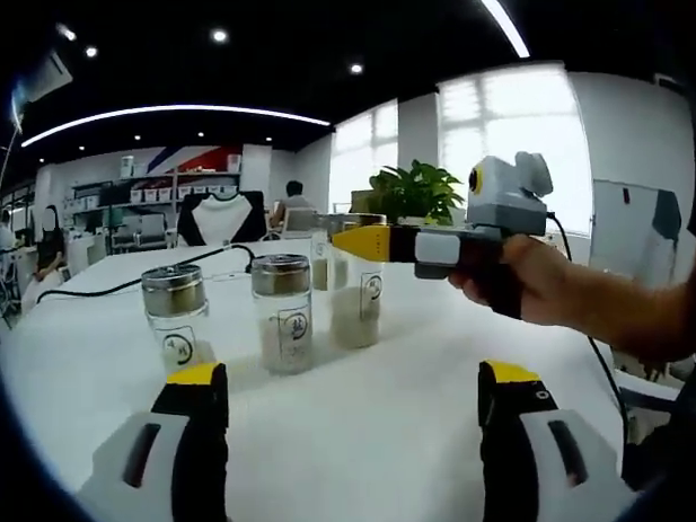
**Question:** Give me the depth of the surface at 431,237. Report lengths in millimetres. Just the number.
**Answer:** 154

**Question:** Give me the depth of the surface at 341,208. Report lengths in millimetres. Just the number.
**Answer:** 3971

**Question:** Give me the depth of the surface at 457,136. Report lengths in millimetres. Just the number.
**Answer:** 2139

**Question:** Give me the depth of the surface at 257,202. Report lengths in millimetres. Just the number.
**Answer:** 1087

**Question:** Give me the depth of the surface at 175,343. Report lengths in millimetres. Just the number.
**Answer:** 105

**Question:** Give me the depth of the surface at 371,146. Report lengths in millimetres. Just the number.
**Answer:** 3272

